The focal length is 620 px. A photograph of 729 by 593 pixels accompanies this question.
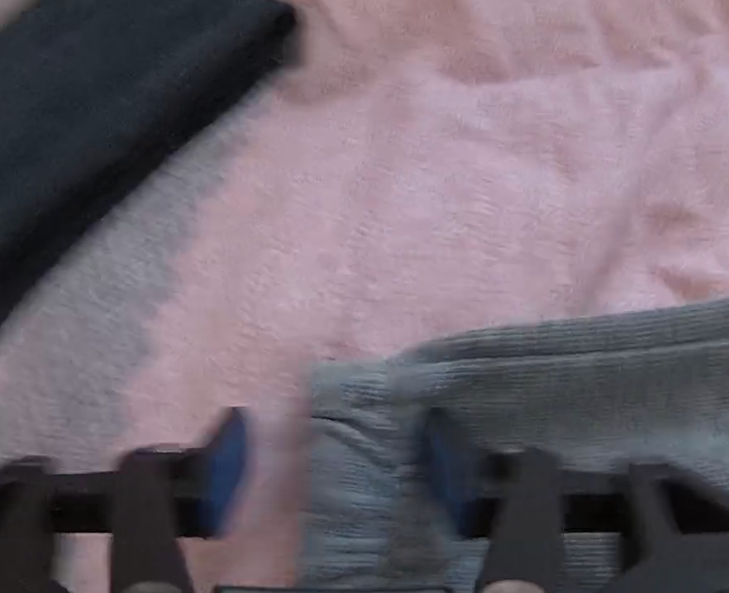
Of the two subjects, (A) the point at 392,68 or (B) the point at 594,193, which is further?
(A) the point at 392,68

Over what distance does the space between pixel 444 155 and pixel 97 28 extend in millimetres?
207

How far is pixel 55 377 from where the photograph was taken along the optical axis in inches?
7.58

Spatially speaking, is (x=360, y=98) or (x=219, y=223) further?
(x=360, y=98)

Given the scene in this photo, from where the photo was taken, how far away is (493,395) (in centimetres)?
13.9

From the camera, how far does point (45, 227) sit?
0.221 meters

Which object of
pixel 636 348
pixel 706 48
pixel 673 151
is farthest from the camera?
pixel 706 48

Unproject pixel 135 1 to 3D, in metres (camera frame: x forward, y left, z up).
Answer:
(0.299, 0.126, 0.163)

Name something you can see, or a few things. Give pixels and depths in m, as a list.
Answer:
- folded dark garment (20, 193): 0.231 m

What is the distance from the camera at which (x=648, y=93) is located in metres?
0.232

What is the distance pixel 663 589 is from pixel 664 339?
0.083 m

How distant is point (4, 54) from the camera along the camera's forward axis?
302 millimetres

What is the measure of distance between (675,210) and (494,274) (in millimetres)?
73

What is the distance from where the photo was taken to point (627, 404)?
134 mm

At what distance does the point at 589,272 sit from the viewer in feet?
0.608

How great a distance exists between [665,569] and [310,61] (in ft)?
0.851

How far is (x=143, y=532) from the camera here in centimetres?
7.4

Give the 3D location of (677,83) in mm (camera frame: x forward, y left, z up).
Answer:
(233, -137, 91)
